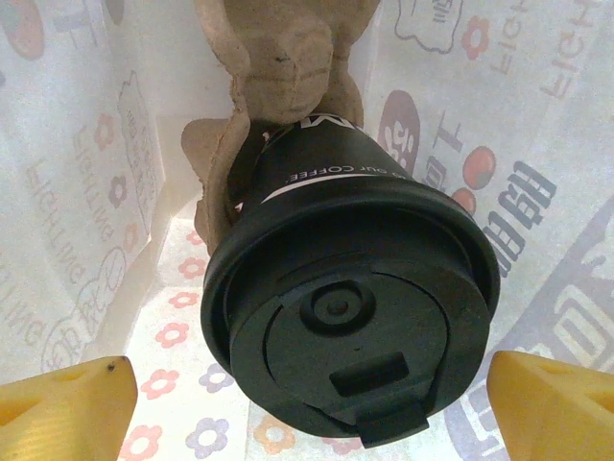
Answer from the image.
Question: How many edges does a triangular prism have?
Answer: A triangular prism has nine edges.

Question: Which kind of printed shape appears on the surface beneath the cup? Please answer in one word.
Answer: Flowers

Question: At what distance from the camera does point (63, 385) appear? Tell me briefly.
Answer: Estimated at 7.5 cm.

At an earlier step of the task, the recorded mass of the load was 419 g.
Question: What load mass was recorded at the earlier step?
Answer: The recorded load mass was 419 g.

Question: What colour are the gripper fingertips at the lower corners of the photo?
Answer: Yellow

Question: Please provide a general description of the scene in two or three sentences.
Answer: A coffee cup with a dark lid lies inside a pale container decorated with printed designs and lettering. A piece of brown, moulded material resembling cardboard rests against the cup. The two fingertips of a gripper are visible at the lower left and lower right edges.

Question: Quick one: depth of the black coffee cup seen at (345, 289)? Tell me briefly.
Answer: Roughly 9.1 cm.

